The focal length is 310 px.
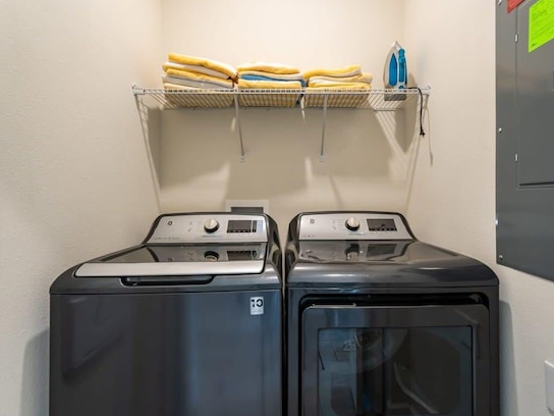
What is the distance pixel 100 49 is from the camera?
3.75 ft

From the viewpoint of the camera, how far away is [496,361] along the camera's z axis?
831 mm

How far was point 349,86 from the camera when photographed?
134 centimetres

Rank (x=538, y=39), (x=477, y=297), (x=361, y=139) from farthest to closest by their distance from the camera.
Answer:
(x=361, y=139) → (x=477, y=297) → (x=538, y=39)

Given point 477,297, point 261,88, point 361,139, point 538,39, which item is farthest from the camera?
point 361,139

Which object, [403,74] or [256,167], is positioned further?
[256,167]

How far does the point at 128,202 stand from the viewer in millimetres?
1330

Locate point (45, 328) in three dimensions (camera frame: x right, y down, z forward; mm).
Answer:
(-627, 328, 896)

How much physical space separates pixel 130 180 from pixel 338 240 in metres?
0.90

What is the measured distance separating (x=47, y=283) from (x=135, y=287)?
27 cm

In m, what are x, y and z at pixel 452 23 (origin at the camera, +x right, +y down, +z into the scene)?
(0.64, -0.67, 1.10)

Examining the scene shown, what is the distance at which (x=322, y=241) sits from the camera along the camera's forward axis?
1.29m

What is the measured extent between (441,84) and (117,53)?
127cm

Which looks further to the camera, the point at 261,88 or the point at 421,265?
the point at 261,88

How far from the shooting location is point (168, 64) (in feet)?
4.40

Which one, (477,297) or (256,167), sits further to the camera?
(256,167)

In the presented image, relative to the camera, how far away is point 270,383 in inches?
32.0

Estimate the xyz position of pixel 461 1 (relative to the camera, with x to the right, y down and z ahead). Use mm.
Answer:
(636, -708, 1039)

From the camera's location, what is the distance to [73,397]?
0.83 meters

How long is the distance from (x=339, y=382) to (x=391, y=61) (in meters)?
1.30

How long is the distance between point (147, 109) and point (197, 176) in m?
0.39

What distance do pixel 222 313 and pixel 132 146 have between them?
0.90 m

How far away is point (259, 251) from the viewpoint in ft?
3.56
